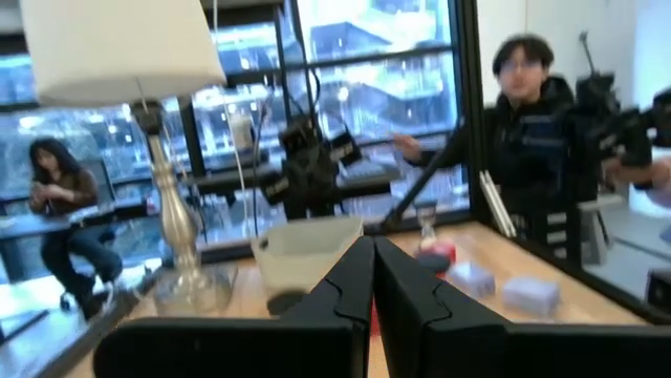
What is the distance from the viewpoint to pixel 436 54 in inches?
127.36

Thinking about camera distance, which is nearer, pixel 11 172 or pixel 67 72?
pixel 67 72

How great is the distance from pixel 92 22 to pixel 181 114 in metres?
0.83

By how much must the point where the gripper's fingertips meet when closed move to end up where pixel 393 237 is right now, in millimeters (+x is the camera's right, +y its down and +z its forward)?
(114, 83, 656)

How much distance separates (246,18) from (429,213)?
2.99 metres

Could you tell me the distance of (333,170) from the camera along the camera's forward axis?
59.9 centimetres

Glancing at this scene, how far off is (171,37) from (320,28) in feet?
9.58

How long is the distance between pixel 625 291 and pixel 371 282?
52.6cm

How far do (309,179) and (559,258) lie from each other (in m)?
0.43

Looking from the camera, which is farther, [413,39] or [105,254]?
[413,39]

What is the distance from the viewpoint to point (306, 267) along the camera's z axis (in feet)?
1.91

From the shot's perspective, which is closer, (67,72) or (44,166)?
(67,72)

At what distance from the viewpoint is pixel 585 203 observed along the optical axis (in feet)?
2.57

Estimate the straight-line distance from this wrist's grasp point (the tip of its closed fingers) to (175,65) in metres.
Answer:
0.46

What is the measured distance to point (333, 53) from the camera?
313.3 centimetres

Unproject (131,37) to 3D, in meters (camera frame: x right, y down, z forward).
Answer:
(-0.266, -0.199, 0.431)

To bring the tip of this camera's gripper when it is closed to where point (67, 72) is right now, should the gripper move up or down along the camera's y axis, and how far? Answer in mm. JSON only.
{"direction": "up", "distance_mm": 166}

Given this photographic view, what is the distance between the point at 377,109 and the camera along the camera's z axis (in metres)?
3.28

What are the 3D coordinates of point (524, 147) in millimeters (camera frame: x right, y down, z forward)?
(453, -109, 821)

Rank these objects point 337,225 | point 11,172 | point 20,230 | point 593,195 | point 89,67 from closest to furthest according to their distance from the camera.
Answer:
point 89,67 < point 337,225 < point 593,195 < point 20,230 < point 11,172

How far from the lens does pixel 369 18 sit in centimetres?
310.3

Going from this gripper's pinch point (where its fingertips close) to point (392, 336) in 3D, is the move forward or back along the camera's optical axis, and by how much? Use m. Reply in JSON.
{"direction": "back", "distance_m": 0.031}

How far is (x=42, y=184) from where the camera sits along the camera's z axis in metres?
2.13

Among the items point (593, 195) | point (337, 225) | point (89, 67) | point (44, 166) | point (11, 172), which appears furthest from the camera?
point (11, 172)

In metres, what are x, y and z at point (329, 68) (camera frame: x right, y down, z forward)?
(-0.082, -1.144, 3.143)

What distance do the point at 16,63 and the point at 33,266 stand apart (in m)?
1.82

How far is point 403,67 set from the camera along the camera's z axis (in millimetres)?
3229
